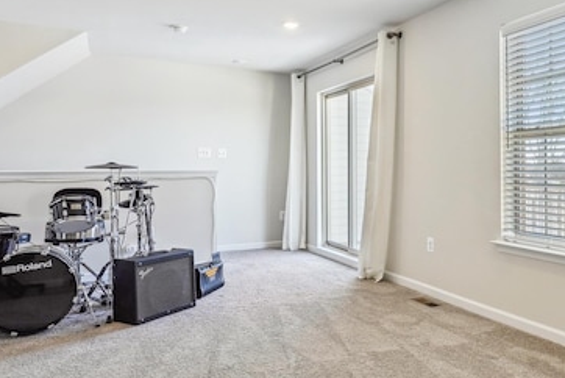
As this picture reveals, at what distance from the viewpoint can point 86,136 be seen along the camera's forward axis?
5.84 metres

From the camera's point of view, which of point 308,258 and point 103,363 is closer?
point 103,363

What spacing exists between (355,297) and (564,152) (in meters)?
2.01

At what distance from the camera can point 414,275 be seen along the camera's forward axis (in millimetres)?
4037

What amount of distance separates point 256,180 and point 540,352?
14.7ft

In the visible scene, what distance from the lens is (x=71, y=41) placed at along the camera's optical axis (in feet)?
16.0

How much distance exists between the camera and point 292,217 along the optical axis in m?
6.23

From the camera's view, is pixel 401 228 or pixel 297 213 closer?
pixel 401 228

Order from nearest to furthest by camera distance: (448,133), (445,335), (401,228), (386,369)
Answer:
(386,369)
(445,335)
(448,133)
(401,228)

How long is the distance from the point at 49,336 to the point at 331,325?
1789 millimetres

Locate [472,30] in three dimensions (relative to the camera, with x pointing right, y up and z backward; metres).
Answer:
(1.39, 1.16, -3.26)

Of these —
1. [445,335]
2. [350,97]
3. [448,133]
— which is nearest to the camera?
[445,335]

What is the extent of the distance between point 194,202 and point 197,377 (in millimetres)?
2341

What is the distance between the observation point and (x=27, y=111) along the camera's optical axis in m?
5.64

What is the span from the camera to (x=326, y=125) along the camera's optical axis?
19.3ft

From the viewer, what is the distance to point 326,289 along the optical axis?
416 cm

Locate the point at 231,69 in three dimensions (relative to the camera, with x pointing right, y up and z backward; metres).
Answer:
(-0.62, 1.56, -6.33)

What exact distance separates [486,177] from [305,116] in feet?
11.1

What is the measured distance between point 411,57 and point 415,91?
0.33 metres

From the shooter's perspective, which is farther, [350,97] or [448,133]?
[350,97]

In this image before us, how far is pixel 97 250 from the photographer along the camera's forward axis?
456cm

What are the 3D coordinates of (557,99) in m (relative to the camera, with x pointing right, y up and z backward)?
(1.65, 0.54, -2.59)

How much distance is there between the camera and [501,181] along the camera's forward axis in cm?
303
